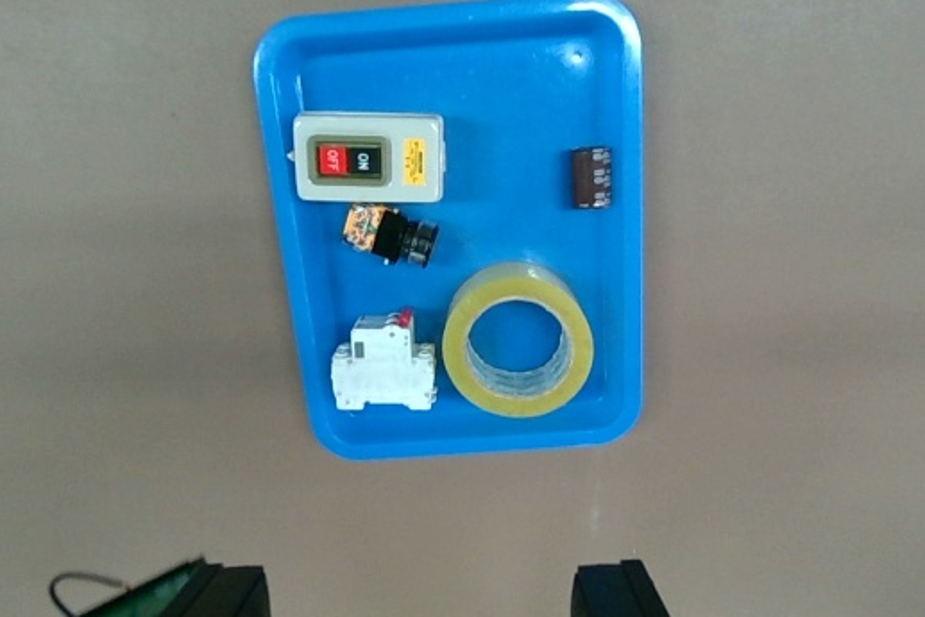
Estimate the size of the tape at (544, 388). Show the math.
True size ≈ 11.8 cm
Edge pixels: (479, 271), (549, 410)
Size in pixels = √((549 - 479)² + (410 - 271)²) = 156 px
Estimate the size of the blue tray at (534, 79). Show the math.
True size ≈ 33.0 cm
Edge pixels: (443, 6), (475, 450)
Size in pixels = √((475 - 443)² + (450 - 6)²) = 445 px
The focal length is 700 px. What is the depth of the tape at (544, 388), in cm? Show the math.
Distance from the camera = focal length · true size / size in pixels = 700 · 11.8 / 156 = 52.9 cm
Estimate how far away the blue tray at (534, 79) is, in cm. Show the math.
Distance from the camera = focal length · true size / size in pixels = 700 · 33.0 / 445 = 51.9 cm
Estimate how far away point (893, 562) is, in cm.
63.2
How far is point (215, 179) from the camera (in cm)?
52.3
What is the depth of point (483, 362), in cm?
56.4
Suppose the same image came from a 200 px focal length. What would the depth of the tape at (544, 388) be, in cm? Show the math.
Distance from the camera = focal length · true size / size in pixels = 200 · 11.8 / 156 = 15.1 cm
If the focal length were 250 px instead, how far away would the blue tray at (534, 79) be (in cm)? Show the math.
Distance from the camera = focal length · true size / size in pixels = 250 · 33.0 / 445 = 18.5 cm
